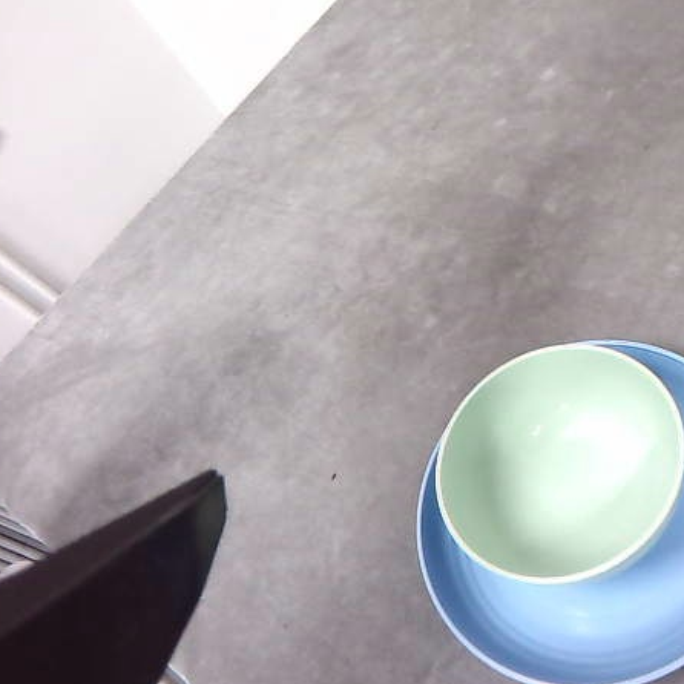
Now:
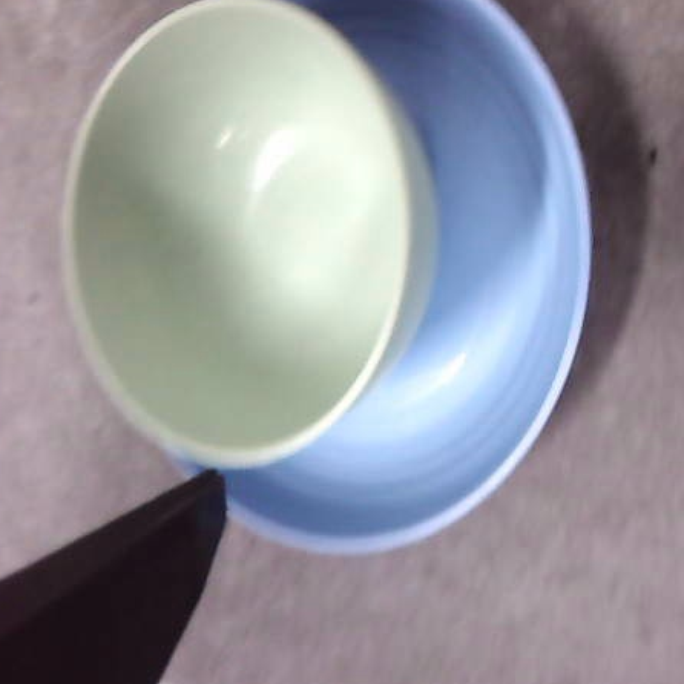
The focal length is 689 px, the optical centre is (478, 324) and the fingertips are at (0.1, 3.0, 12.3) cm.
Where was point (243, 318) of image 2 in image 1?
[507, 518]
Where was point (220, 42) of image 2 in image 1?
[573, 366]
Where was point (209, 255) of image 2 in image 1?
[499, 475]
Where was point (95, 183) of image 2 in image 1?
[470, 410]
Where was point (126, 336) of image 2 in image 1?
[451, 497]
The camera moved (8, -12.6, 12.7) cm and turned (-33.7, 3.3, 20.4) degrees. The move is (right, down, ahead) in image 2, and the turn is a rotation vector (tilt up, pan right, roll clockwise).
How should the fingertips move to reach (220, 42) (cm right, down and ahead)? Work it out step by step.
In image 1: (573, 366)
Lens distortion: small
With the camera's turn undone = (573, 366) rotated by (33.7, -3.3, -20.4) degrees = (474, -104)
Shift in x = 474 - 220 = 254 px
Pixels from centre = 474 - 478 = -4 px
Depth = (focal length * move right - pixels from centre * move ahead) / shift = (689 * 8 - (-4) * 12.7) / 254 = (5512 - (-50.8)) / 254 = 5562.8 / 254 = 21.9 cm
Right of the camera = (x - centre x) * depth / focal length = (220 - 478) * 21.9 / 689 = -8.2 cm
Down from the camera = (y - centre y) * depth / focal length = (42 - 324) * 21.9 / 689 = -9.0 cm
From the fingertips = (right, down, depth) - fingertips = (-8.2, -9.0, 21.9) - (0.1, 3.0, 12.3) = (-8.3, -12.0, 9.6) cm
Between the fingers? no
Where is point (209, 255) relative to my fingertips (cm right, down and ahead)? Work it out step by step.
In image 1: (499, 475)
Lens distortion: small
With the camera's turn undone = (499, 475) rotated by (33.7, -3.3, -20.4) degrees = (437, 53)
Shift in x = 437 - 209 = 228 px
Pixels from centre = 437 - 478 = -41 px
Depth = (focal length * move right - pixels from centre * move ahead) / shift = (689 * 8 - (-41) * 12.7) / 228 = (5512 - (-520.7)) / 228 = 6032.7 / 228 = 26.5 cm
Right of the camera = (x - centre x) * depth / focal length = (209 - 478) * 26.5 / 689 = -10.3 cm
Down from the camera = (y - centre y) * depth / focal length = (255 - 324) * 26.5 / 689 = -2.7 cm
From the fingertips = (right, down, depth) - fingertips = (-10.3, -2.7, 26.5) - (0.1, 3.0, 12.3) = (-10.4, -5.7, 14.2) cm
Between the fingers? no
